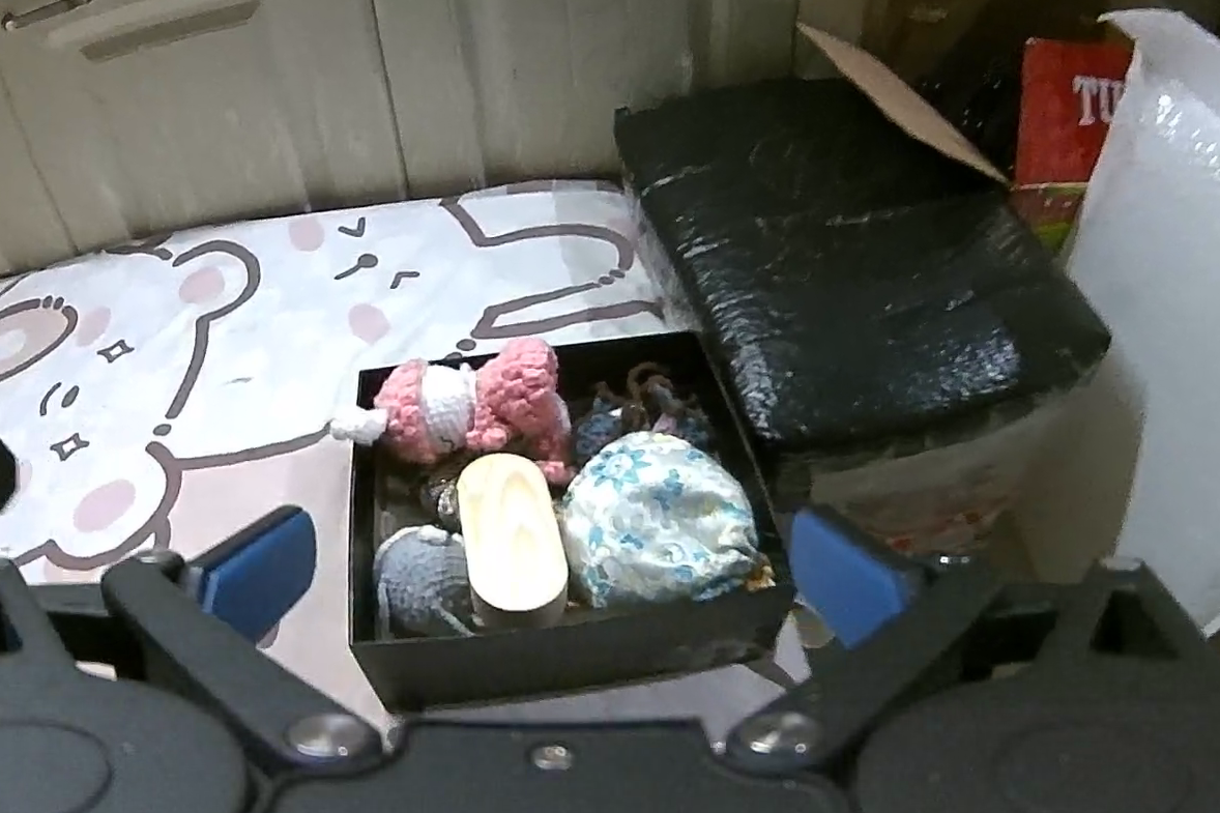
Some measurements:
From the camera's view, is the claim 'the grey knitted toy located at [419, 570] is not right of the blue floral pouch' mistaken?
no
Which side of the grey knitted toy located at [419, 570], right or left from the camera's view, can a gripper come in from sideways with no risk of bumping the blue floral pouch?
left
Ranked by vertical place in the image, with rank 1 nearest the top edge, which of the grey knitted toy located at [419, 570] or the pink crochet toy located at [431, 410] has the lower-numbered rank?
the pink crochet toy
